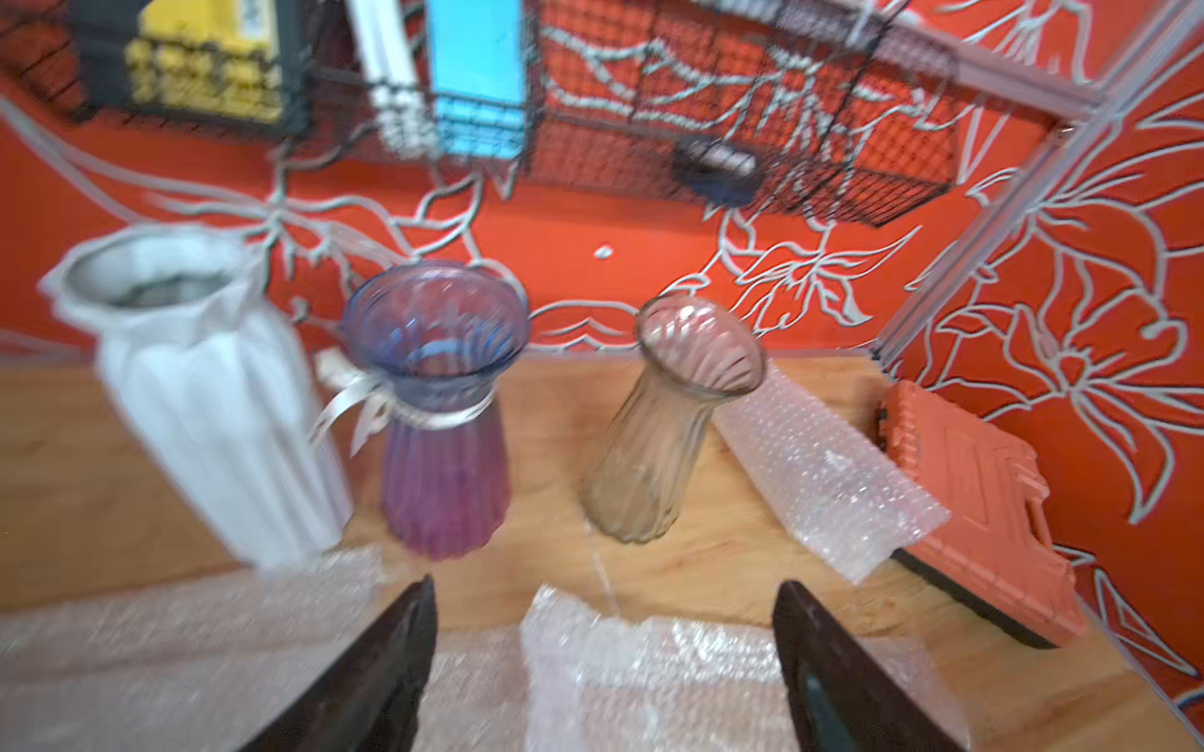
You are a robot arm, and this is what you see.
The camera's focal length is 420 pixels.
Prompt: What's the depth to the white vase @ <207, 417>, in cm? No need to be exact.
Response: about 21 cm

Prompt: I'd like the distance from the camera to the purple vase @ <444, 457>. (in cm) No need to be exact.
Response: about 28 cm

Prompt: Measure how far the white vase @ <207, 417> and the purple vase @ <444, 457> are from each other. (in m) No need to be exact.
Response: about 0.12 m

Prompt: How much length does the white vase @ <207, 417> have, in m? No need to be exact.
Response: about 0.24 m

